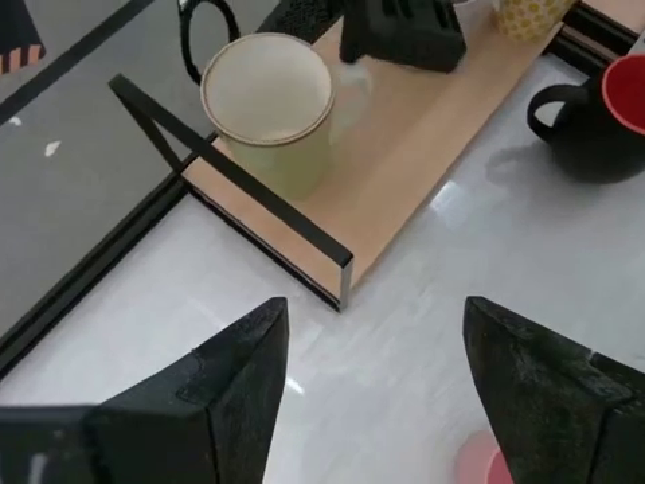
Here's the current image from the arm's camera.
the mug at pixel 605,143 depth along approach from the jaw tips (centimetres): 31.0
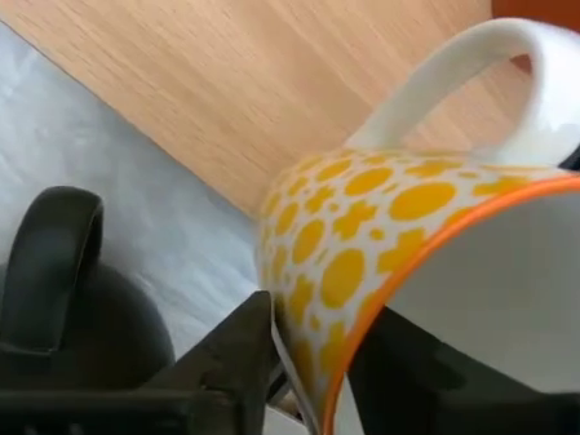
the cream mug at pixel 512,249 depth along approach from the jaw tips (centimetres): 1.4
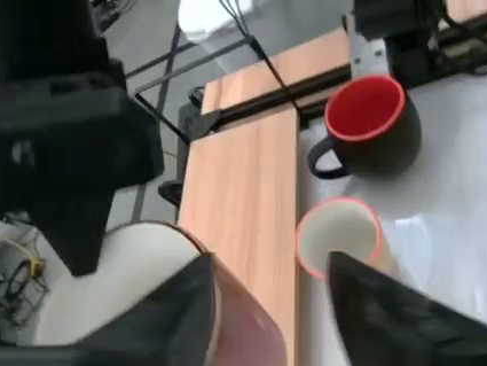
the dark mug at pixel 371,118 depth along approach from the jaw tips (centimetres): 34.7
